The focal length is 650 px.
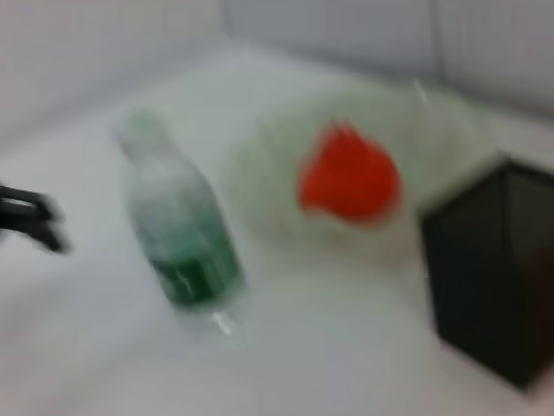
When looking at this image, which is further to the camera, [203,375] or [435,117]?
[435,117]

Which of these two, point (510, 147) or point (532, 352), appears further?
point (510, 147)

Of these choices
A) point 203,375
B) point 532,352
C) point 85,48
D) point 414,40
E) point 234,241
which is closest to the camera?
point 532,352

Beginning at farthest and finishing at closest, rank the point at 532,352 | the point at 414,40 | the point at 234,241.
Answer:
the point at 414,40 → the point at 234,241 → the point at 532,352

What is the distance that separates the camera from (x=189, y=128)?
829mm

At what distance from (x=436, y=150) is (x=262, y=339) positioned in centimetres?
24.4

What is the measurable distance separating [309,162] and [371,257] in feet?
0.371

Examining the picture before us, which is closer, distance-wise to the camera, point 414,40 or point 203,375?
point 203,375

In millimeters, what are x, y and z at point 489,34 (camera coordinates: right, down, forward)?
(201, -165, 620)

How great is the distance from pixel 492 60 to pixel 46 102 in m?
0.567

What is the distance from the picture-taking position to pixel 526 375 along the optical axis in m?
0.367

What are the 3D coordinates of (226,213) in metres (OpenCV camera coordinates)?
(-0.050, 0.005, 0.637)

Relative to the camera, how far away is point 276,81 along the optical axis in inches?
35.00

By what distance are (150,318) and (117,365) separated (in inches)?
1.98

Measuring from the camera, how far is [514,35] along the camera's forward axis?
598 mm

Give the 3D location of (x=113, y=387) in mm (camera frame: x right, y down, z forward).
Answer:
(-118, 130, 473)

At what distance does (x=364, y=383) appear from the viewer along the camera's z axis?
1.381 feet

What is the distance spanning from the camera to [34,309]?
1.905 feet

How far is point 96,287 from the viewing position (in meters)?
0.586

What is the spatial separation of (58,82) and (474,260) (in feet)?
2.231

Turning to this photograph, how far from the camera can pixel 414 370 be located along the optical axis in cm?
41.9

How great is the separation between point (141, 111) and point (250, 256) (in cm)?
43.1

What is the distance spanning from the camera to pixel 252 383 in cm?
44.3
